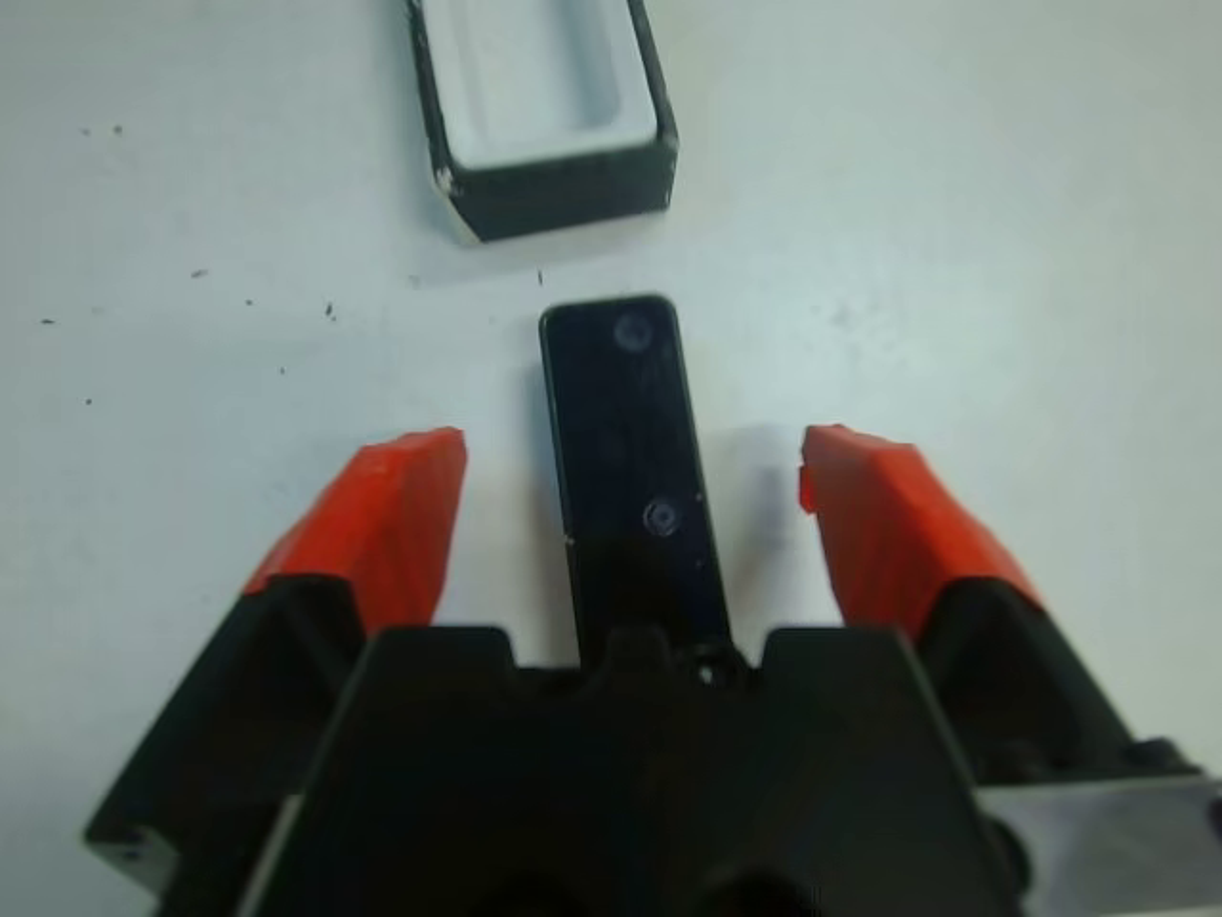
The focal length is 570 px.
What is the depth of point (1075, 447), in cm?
12.7
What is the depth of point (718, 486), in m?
0.124
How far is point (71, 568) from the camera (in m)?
0.117
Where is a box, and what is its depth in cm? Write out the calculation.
Pixel: (537, 107)
Edge pixels: (424, 125), (665, 86)
Span in the image = sqrt((665 - 424)^2 + (125 - 86)^2) = 244 px
Real span ≈ 4.9 cm
Distance from the camera = focal length * real span / span in the image = 570 * 4.9 / 244 = 11.4 cm
